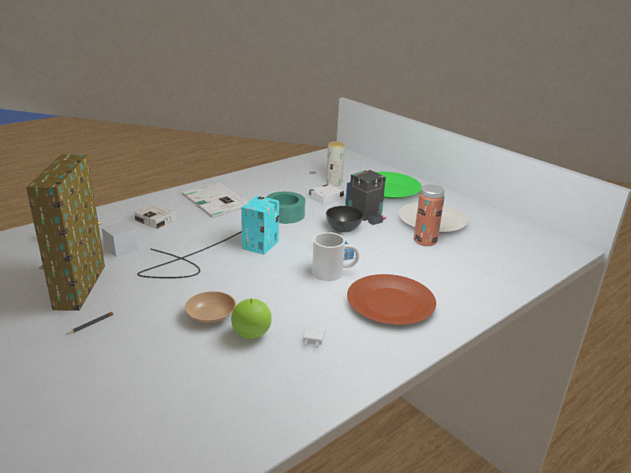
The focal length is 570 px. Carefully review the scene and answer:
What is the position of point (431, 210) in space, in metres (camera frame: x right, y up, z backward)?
(0.293, 0.067, -1.447)

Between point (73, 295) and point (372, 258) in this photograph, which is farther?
point (372, 258)

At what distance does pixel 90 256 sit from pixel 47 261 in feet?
0.395

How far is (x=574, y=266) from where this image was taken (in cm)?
144.3

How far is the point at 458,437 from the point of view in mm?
2141

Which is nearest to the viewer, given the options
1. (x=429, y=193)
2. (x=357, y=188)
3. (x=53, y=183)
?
(x=53, y=183)

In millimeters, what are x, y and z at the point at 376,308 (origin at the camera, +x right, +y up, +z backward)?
(132, -156, -1238)

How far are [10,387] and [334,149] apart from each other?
111.0 centimetres

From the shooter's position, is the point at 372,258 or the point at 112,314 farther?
the point at 372,258

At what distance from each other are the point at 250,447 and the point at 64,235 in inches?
21.69

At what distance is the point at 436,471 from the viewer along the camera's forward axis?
2.011 meters

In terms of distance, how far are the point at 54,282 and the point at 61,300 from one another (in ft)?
0.147

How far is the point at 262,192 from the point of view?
5.799ft

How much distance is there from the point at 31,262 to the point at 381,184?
915 millimetres

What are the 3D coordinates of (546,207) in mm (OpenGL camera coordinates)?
(646, 80, -1603)

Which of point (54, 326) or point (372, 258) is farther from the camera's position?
point (372, 258)

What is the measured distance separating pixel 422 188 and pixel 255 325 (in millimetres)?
603

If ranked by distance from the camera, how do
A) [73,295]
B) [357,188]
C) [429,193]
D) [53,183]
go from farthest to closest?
[357,188]
[429,193]
[73,295]
[53,183]

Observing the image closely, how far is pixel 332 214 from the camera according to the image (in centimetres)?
159.0

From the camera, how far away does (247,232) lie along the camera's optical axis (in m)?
1.422

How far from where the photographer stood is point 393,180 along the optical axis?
187.4 centimetres

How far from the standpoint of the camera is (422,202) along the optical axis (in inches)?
57.16

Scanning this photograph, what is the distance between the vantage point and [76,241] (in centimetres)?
116.6
